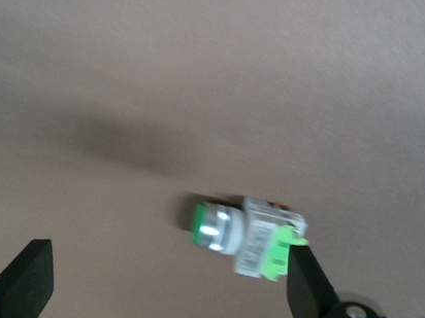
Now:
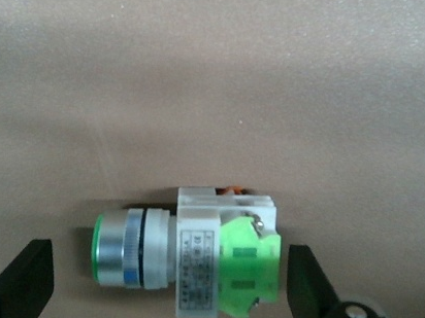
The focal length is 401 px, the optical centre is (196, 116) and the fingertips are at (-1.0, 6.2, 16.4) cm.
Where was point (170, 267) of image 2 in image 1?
[239, 244]
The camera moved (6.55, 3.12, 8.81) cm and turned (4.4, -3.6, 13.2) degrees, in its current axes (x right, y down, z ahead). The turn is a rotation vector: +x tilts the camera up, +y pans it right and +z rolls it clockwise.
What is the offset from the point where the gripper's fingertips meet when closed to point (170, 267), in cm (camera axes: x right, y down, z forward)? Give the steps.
In image 1: (239, 244)
Lens distortion: small
Without the rotation = (239, 244) rotated by (-4.4, 3.6, -13.2) degrees = (299, 263)
Shift in x = 299 - 170 = 129 px
Pixels from centre = 299 - 196 = 103 px
Depth = (focal length * move right - pixels from centre * move ahead) / shift = (401 * 6.55 - 103 * 8.81) / 129 = (2626.55 - 907.43) / 129 = 1719.12 / 129 = 13.3 cm
Right of the camera = (x - centre x) * depth / focal length = (170 - 196) * 13.3 / 401 = -0.9 cm
Down from the camera = (y - centre y) * depth / focal length = (267 - 116) * 13.3 / 401 = 5.0 cm
From the fingertips = (right, down, depth) - fingertips = (-0.9, 5.0, 13.3) - (-1.0, 6.2, 16.4) = (0.1, -1.2, -3.1) cm
If I closed now, would that point be between the fingertips? maybe
